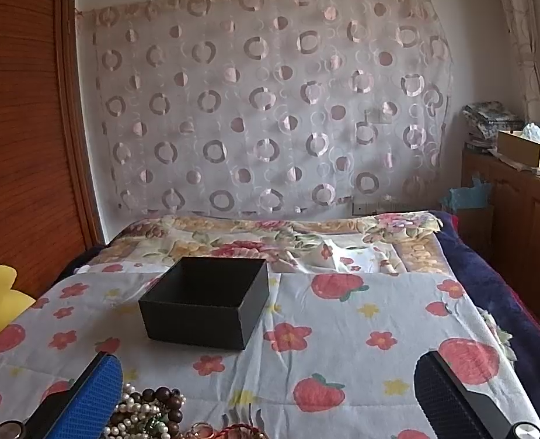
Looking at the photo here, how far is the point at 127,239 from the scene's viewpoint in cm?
141.7

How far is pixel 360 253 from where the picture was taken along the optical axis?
1231mm

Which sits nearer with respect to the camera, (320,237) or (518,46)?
(320,237)

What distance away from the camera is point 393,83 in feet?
6.535

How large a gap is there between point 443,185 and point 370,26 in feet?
3.650

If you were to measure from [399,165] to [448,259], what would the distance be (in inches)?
44.46

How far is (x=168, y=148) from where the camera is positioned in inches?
87.69

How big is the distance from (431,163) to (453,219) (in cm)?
77.8

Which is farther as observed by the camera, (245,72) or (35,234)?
(245,72)

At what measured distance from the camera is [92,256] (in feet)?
4.296

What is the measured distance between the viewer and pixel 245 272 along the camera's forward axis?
0.479 m

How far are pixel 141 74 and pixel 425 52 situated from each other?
178.0 cm

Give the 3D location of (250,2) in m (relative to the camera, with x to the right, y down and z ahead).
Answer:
(-0.118, -1.332, 1.912)

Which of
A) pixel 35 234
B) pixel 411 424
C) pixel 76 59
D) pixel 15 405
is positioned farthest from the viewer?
pixel 76 59

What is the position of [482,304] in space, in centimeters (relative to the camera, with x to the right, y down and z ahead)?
(59.7, 22.3, 86.0)

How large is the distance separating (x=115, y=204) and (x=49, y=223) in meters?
1.239

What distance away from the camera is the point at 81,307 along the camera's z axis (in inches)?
19.26

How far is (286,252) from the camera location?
1.281m

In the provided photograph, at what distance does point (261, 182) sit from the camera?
7.425ft

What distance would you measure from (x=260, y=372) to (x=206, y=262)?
192 millimetres

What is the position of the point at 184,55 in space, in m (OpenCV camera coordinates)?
(-0.527, -1.029, 2.037)

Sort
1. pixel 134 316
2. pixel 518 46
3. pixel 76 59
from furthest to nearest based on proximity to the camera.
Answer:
pixel 76 59 → pixel 518 46 → pixel 134 316

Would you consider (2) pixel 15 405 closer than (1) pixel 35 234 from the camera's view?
Yes
